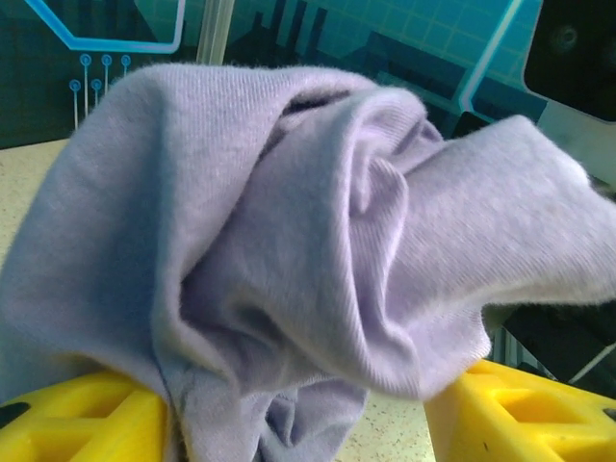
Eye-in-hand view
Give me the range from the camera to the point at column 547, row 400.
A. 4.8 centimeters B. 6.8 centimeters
B.
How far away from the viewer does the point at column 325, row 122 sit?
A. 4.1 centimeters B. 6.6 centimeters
B.
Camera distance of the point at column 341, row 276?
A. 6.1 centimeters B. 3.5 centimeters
A.
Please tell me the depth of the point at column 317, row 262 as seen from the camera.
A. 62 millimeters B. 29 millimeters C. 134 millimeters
A.
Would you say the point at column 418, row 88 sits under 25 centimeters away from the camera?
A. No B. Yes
A.
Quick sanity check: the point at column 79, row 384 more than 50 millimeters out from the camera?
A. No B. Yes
B.
